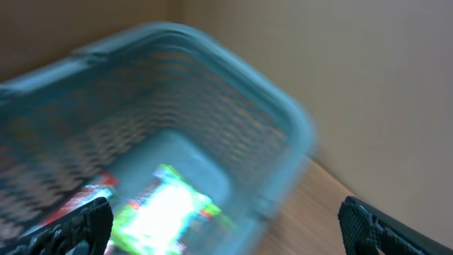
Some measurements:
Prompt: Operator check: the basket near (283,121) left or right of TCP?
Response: Pretty sure it's right.

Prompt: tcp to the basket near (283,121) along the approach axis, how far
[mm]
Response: Roughly 238 millimetres ahead of the tips.

